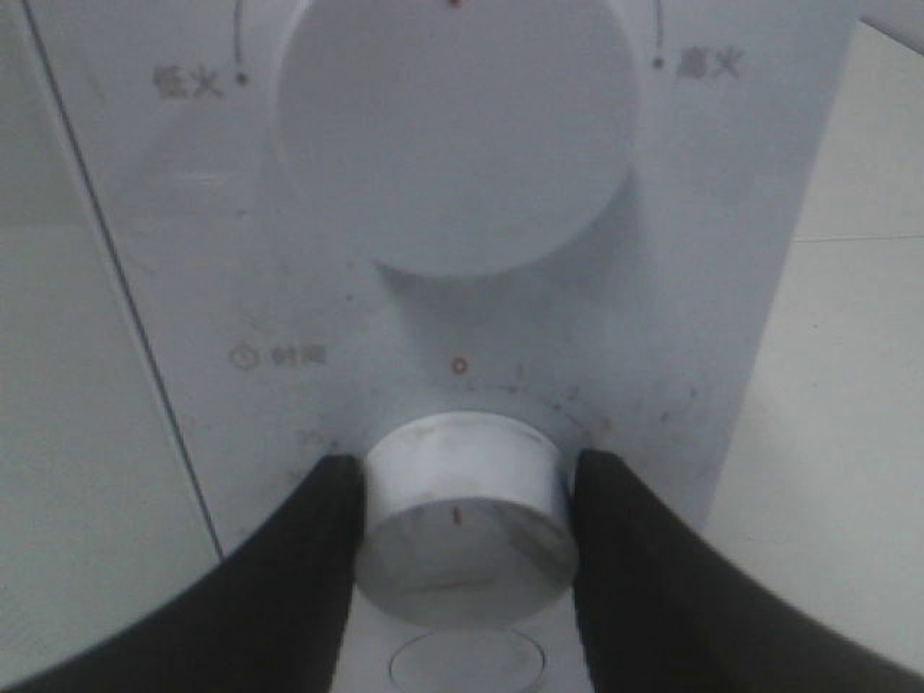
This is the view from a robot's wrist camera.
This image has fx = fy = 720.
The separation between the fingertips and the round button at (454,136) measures 6.9 centimetres.
